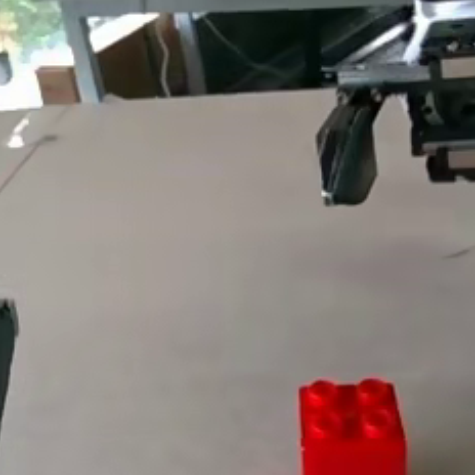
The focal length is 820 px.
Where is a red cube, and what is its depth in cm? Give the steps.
Position in the image: (353, 433)
Edge pixels: (301, 460), (406, 456)
Size in pixels = sqrt((406 - 301)^2 + (460 - 456)^2) = 105 px
Actual size: about 3.1 cm
Depth = focal length * actual size / size in pixels = 820 * 3.1 / 105 = 24.2 cm
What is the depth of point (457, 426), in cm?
28.7
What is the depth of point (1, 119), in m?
0.685
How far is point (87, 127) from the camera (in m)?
0.638
